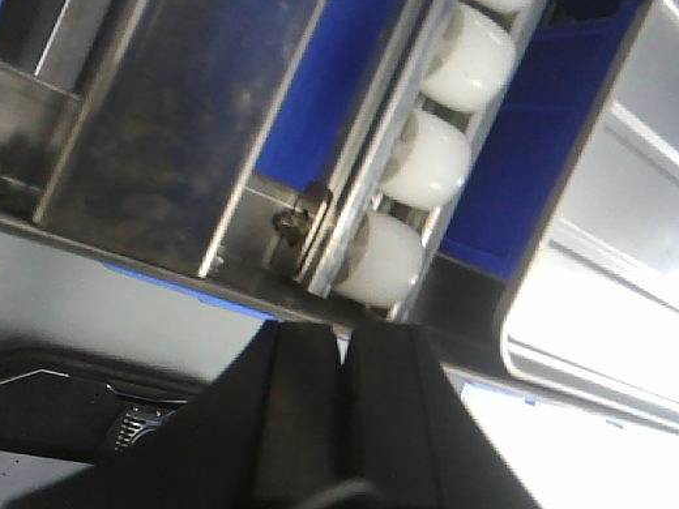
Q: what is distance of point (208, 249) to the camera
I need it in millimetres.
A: roughly 191mm
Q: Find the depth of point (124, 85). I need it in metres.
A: roughly 0.178m
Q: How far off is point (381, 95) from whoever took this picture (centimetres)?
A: roughly 22.4cm
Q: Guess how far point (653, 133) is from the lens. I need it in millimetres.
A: roughly 241mm
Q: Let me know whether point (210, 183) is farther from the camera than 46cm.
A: no
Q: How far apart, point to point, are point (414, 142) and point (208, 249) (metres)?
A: roughly 0.076m
